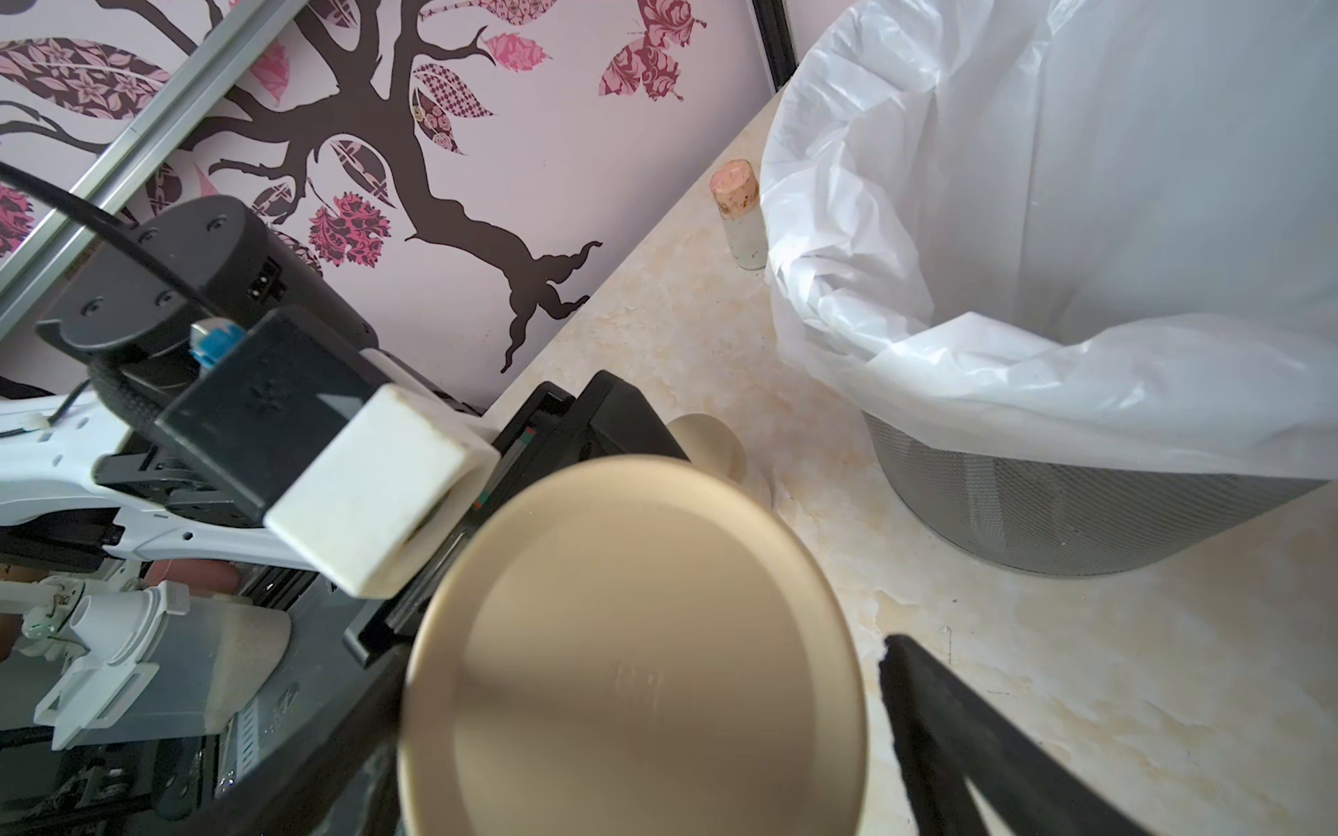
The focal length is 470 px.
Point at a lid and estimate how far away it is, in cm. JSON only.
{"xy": [634, 689], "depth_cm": 8.3}
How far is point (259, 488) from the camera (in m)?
0.081
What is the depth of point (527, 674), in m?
0.084
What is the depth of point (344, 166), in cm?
53.6
